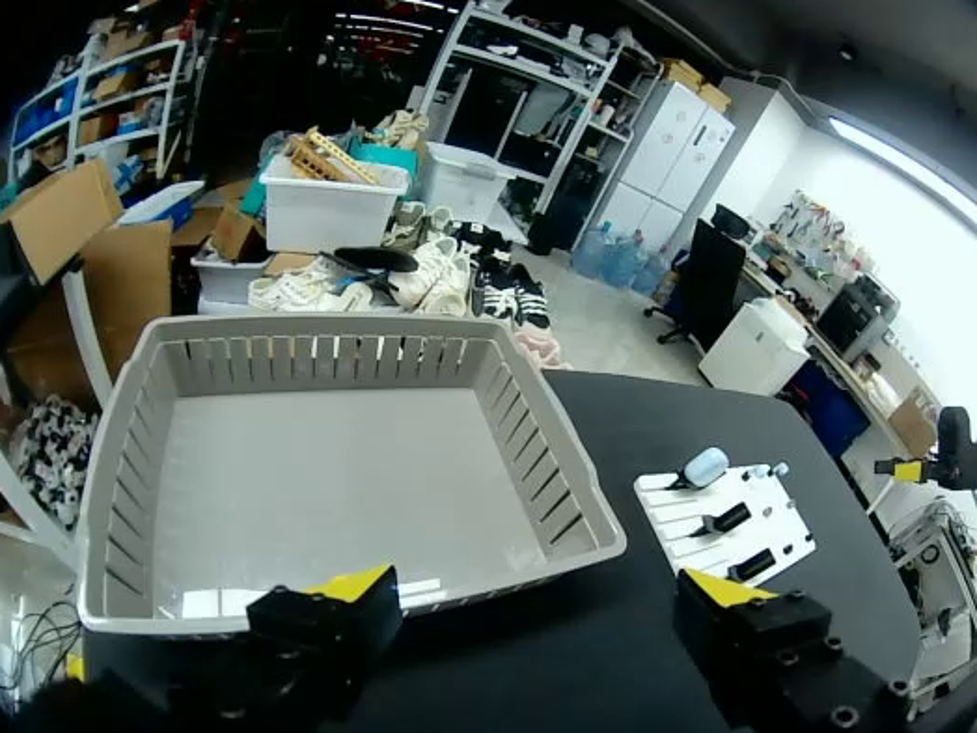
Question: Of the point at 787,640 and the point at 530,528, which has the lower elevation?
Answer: It's the point at 530,528.

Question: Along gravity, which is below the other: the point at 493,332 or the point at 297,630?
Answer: The point at 493,332 is lower.

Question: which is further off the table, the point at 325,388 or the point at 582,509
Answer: The point at 582,509 is higher.

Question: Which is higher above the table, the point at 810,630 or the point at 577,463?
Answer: It's the point at 810,630.

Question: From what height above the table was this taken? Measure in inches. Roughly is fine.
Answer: The camera is at 10 inches.

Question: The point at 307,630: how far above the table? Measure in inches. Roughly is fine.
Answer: It's 7 inches up.

